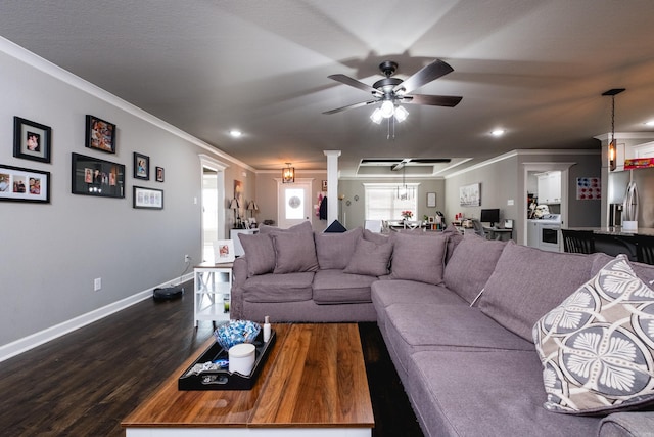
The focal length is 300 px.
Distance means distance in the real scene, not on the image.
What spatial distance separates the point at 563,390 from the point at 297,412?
33.2 inches

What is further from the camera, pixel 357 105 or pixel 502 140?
pixel 502 140

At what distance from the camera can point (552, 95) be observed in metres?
3.41

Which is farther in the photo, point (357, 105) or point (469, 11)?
point (357, 105)

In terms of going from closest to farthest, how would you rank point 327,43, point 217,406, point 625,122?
point 217,406
point 327,43
point 625,122

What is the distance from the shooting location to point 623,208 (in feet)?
13.8

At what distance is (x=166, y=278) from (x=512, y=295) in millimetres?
4396

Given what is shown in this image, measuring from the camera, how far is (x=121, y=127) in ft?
11.6

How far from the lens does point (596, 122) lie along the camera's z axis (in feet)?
14.5

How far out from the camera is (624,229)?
344cm

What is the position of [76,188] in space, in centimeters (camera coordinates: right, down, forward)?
(-246, -29, 292)

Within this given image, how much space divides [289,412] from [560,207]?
7.98 meters

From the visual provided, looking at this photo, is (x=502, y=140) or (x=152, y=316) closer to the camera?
(x=152, y=316)

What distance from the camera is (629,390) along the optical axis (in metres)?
0.78

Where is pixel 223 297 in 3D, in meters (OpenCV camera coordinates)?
(-1.09, 0.83, 3.14)

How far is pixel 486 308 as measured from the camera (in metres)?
1.79

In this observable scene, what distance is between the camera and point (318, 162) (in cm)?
742

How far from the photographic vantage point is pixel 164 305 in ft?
12.0

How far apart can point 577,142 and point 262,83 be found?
20.0 ft

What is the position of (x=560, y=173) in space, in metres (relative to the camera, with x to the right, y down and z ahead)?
(5.30, -1.02, 6.77)

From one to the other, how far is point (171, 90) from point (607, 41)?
397cm

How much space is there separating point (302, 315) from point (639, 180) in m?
4.89

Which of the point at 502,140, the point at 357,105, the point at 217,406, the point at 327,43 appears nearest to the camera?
the point at 217,406
